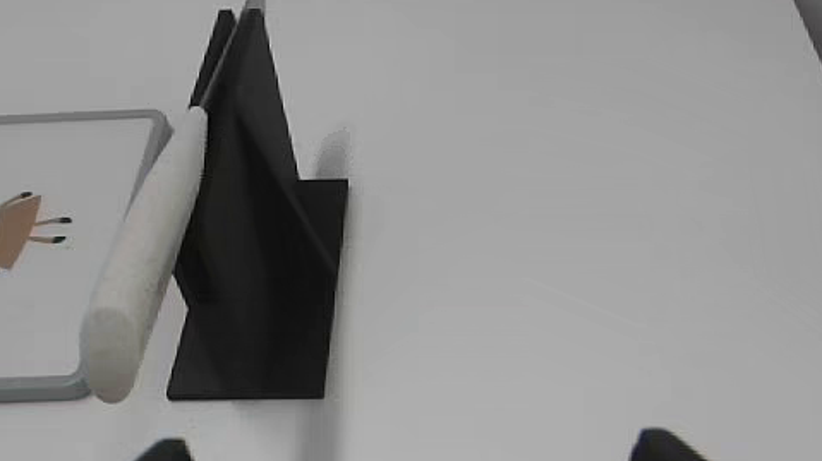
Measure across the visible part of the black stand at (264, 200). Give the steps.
Physical span ≈ 16.7 cm
Opposite edges: (245, 398), (276, 80)
Span in pixels = √((276 − 245)² + (398 − 80)²) = 320 px
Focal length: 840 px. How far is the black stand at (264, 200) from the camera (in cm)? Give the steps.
Depth = focal length × physical span ÷ span in pixels = 840 × 16.7 ÷ 320 = 43.8 cm
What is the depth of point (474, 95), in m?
0.55
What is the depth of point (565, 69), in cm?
56.0
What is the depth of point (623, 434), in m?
0.39
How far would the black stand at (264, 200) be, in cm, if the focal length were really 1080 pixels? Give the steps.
Depth = focal length × physical span ÷ span in pixels = 1080 × 16.7 ÷ 320 = 56.4 cm
